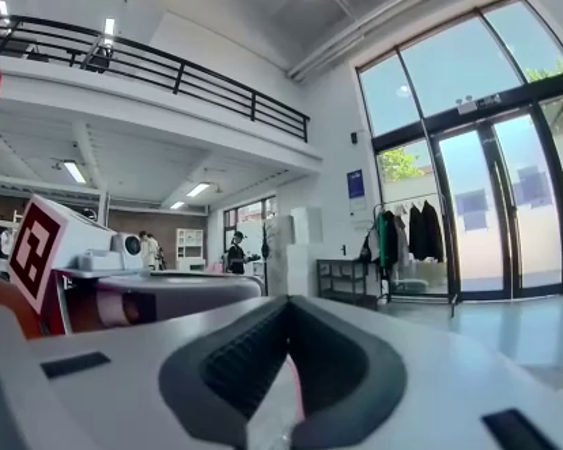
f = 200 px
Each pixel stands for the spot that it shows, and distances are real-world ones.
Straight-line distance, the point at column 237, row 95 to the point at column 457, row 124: 137 in.
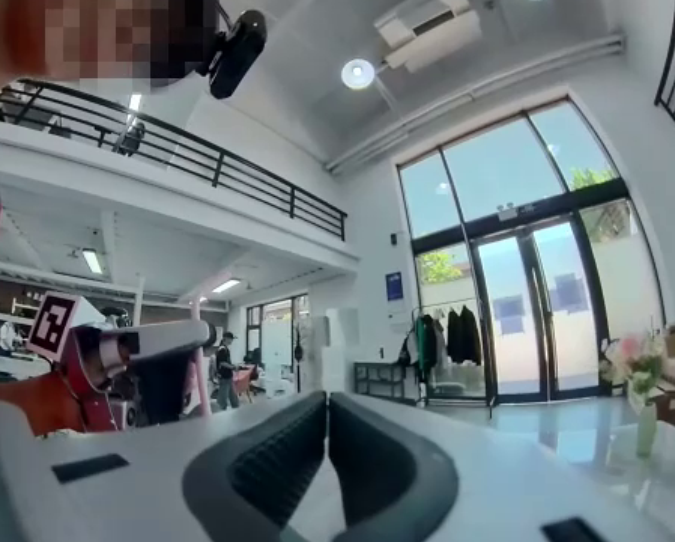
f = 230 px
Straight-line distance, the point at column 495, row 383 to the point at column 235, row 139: 212 in.
